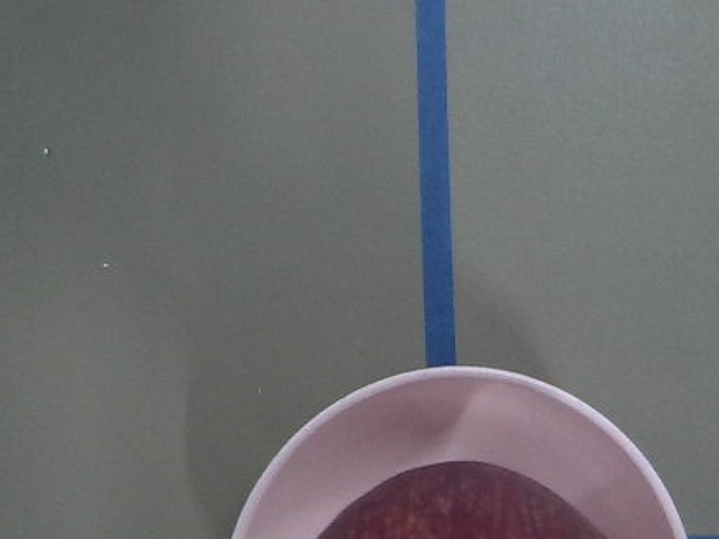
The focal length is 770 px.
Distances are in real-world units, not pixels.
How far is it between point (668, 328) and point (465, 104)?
10.1 centimetres

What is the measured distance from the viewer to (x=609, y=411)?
0.823 feet

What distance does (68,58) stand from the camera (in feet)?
0.869

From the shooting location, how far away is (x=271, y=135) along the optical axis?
260mm

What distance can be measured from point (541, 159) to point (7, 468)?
20.5 cm

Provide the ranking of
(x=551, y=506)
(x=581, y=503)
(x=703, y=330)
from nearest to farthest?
(x=551, y=506), (x=581, y=503), (x=703, y=330)

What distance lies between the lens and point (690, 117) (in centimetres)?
25.1

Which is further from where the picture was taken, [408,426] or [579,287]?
[579,287]

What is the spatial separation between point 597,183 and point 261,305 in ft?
0.394

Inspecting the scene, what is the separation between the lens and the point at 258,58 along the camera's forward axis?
26.1cm

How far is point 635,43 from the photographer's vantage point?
9.97 inches

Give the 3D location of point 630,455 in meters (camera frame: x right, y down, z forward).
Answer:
(0.072, 0.049, 0.200)

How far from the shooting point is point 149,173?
26.2cm

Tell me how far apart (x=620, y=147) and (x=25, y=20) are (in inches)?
8.17

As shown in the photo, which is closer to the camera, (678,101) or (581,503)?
(581,503)

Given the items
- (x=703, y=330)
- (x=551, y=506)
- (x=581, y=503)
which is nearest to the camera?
(x=551, y=506)

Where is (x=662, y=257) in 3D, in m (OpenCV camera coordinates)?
(0.101, -0.004, 0.251)

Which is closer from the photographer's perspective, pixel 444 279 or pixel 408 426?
pixel 408 426

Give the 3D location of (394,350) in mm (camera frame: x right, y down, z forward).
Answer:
(12, 27, 256)

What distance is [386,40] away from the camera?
0.847 ft

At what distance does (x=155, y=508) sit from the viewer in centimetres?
25.9

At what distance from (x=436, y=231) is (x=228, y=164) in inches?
2.90

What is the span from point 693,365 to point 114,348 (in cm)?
19.3
